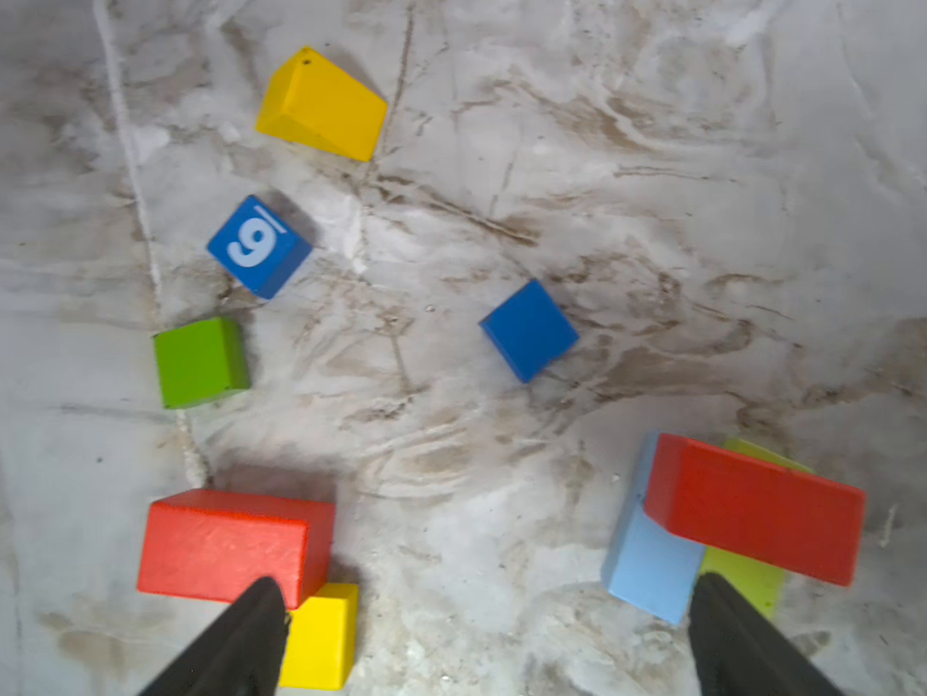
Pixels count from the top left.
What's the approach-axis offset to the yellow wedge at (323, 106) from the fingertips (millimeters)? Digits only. 164
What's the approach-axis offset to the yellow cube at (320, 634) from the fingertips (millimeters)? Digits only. 54
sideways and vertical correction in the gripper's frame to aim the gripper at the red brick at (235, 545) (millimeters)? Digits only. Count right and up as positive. -90, -59
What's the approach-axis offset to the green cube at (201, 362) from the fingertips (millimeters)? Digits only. 111
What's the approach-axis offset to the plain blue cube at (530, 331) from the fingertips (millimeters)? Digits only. 113
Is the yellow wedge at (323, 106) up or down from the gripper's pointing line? up
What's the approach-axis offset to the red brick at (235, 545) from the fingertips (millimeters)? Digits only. 63
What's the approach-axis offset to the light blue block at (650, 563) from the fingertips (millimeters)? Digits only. 64
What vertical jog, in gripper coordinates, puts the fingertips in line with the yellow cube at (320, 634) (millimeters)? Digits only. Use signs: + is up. -94
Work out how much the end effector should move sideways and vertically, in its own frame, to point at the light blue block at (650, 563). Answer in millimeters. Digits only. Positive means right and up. 63, -71
